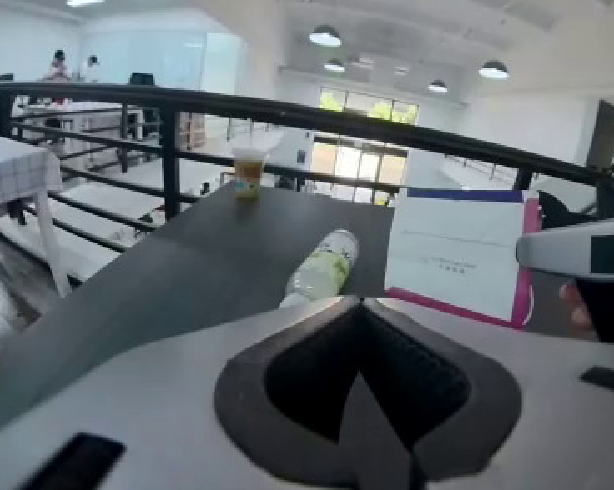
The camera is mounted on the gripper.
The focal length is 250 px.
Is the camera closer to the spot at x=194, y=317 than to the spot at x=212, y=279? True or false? True.
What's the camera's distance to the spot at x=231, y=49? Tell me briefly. Estimated at 408.3 centimeters.
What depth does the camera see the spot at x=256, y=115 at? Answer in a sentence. I'd estimate 77.6 centimeters.
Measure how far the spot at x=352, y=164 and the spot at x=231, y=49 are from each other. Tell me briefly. Around 492.5 centimeters, point to point.
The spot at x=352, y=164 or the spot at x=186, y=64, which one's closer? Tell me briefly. Closer: the spot at x=186, y=64
